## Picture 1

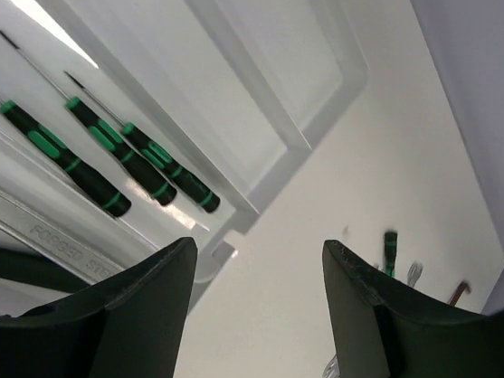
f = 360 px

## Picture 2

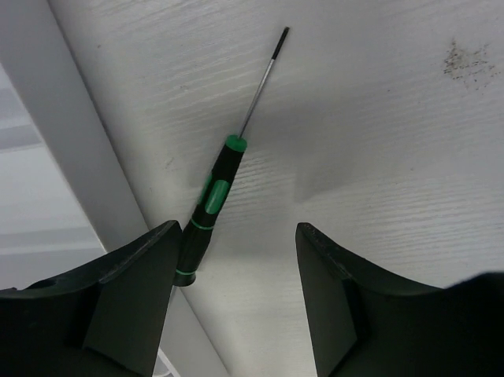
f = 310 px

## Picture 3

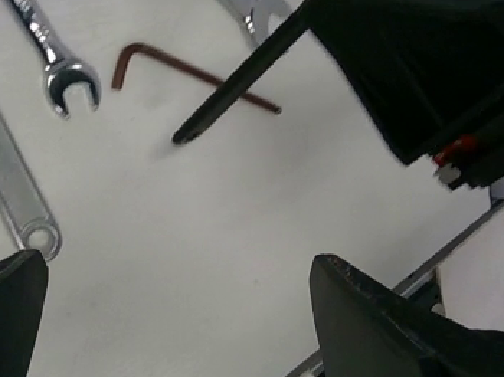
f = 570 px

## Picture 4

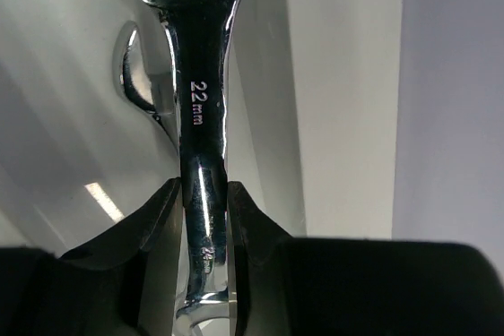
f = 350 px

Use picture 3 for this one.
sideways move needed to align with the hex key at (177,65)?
left by 0.4 in

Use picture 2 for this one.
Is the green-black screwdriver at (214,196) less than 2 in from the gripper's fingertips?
yep

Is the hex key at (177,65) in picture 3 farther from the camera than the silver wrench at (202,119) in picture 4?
yep

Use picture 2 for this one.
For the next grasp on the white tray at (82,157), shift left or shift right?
left

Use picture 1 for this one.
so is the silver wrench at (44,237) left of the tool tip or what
yep

